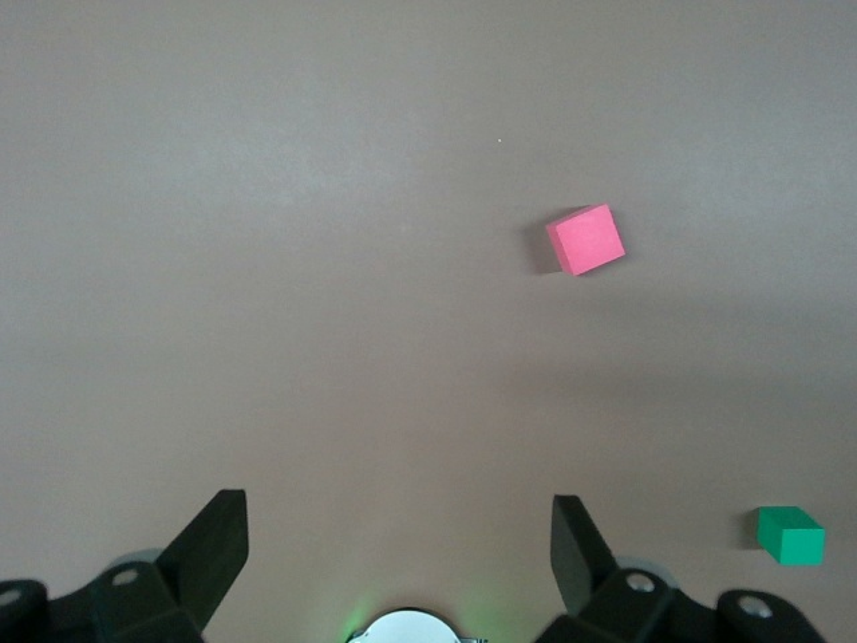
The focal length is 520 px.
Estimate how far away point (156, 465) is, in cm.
70.3
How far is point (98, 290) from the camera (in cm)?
65.8
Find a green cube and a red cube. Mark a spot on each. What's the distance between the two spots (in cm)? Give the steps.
Green cube: pixel (790, 535), depth ≈ 62.5 cm
Red cube: pixel (585, 240), depth ≈ 55.9 cm
Gap across the image ≈ 43.9 cm
Depth gap = 62.5 - 55.9 = 6.6 cm
Distance = sqrt(gap across the image^2 + depth gap^2) = sqrt(43.9^2 + 6.6^2) = 44.4 cm
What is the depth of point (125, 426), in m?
0.694
